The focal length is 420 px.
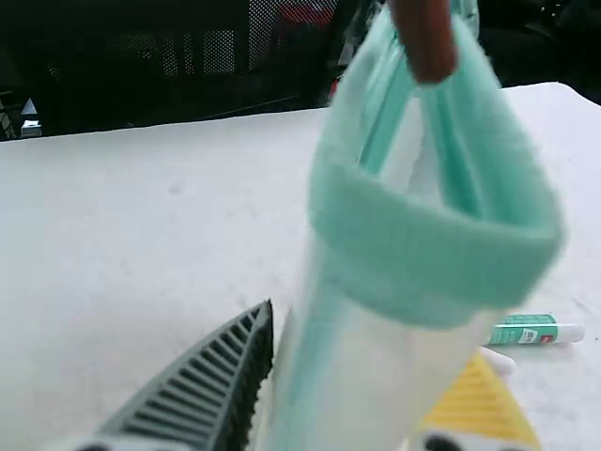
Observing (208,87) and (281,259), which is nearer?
(281,259)

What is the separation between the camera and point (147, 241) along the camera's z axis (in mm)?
355

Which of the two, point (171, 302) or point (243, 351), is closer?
point (243, 351)

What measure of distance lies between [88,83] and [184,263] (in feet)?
1.322

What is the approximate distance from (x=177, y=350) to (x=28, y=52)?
0.490 m

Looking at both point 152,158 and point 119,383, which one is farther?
point 152,158

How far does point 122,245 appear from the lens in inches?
13.72

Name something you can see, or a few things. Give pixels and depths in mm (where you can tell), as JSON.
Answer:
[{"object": "small tube", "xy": [531, 330], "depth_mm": 291}, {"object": "pouch", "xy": [423, 236]}, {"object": "bench", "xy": [141, 216], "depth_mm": 376}, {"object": "pen", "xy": [428, 38]}]

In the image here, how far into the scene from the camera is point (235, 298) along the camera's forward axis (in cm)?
31.4

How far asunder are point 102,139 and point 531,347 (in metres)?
0.448

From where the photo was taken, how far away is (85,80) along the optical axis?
1.950ft

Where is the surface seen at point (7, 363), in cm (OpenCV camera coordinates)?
(-18.6, 8.7, 26.8)

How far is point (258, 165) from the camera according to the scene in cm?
44.3

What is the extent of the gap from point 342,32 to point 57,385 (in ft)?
1.972

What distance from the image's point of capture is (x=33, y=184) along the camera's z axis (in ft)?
1.308

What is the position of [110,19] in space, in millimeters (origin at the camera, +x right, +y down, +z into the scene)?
(-241, -260, 534)

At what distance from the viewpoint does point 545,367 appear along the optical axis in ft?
0.947

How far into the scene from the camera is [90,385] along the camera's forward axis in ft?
0.856
